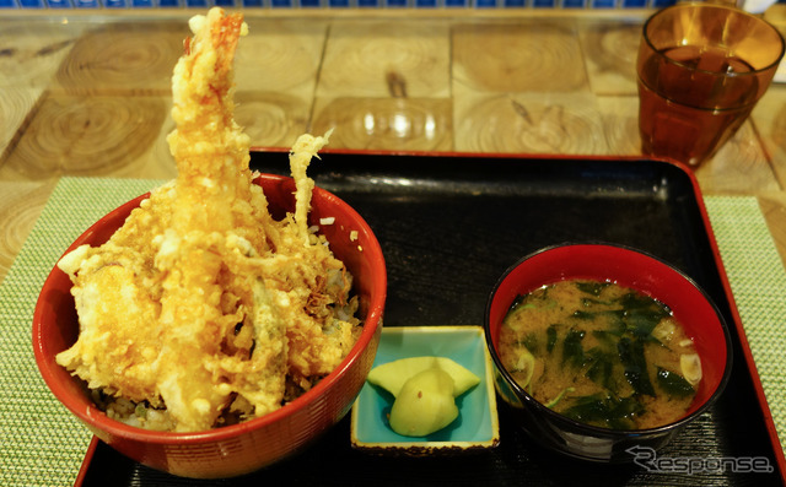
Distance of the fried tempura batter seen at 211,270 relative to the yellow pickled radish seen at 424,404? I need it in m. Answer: 0.123 m
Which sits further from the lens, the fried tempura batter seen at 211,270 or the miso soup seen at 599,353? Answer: the miso soup
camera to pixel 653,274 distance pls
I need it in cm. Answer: 47.7 cm
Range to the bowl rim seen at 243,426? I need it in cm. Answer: 36.7 cm
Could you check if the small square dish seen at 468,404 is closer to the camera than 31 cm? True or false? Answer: false
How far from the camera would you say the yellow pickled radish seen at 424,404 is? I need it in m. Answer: 0.438 m
